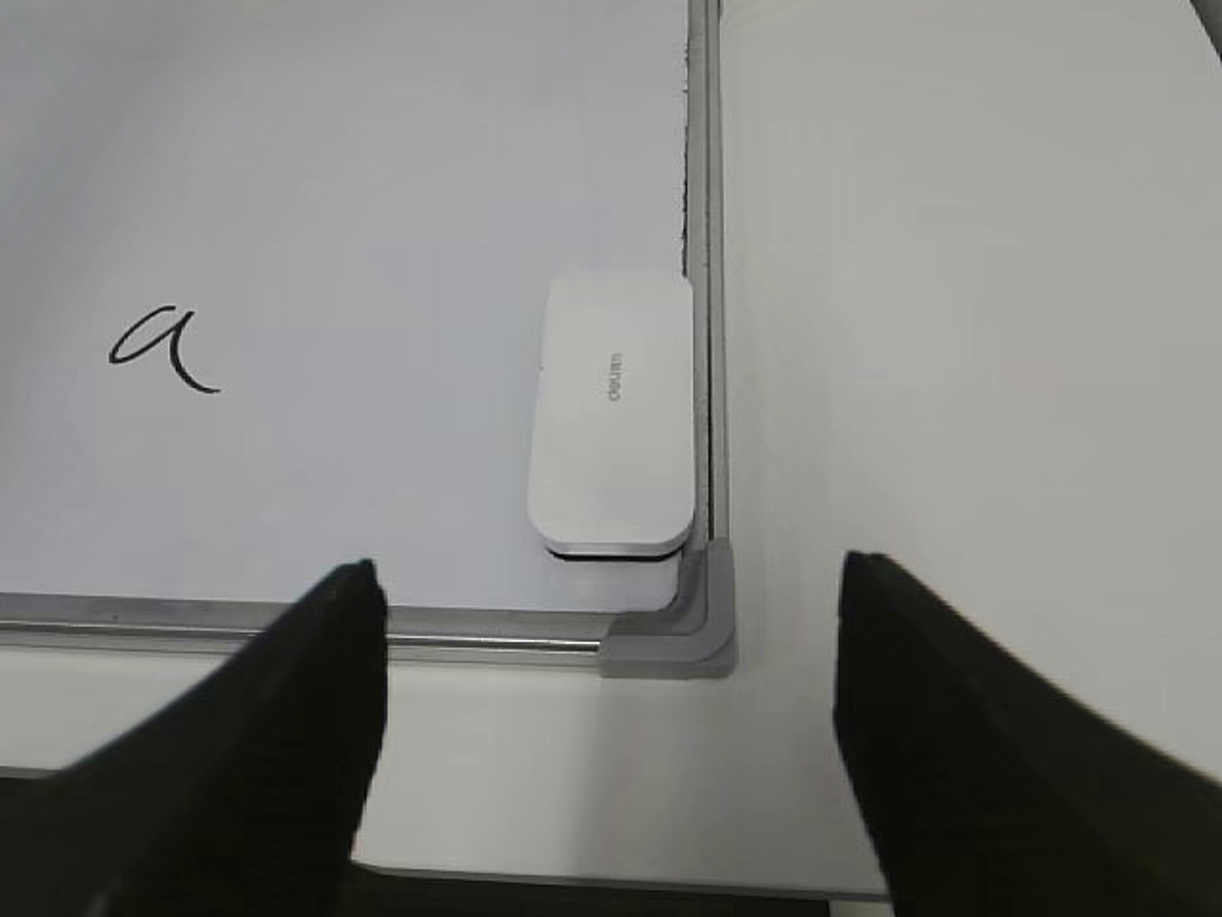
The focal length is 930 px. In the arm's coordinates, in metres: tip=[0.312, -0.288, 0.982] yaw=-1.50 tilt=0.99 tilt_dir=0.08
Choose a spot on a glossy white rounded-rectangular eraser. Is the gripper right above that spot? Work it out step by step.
Glossy white rounded-rectangular eraser: at (611, 417)
Where the gripper would land: (615, 861)
Gap right in the picture ~ 0.002 m
Gap up in the picture ~ 0.170 m
Picture right, in the arm's axes = (cos(yaw), sin(yaw)) = (cos(-1.50), sin(-1.50)) = (0.071, -0.997)
Picture up, in the arm's axes = (-sin(yaw), cos(yaw)) = (0.997, 0.071)
Move = gap right * picture right + gap up * picture up = 0.002 * (0.071, -0.997) + 0.170 * (0.997, 0.071) = (0.170, 0.010) m
New position = tip + move = (0.312, -0.288) + (0.170, 0.010) = (0.482, -0.278) m
Distance to move = sqrt(0.170**2 + 0.010**2) = 0.170 m
Lined up (within 0.02 m)? 0.170 >= 0.02, so no
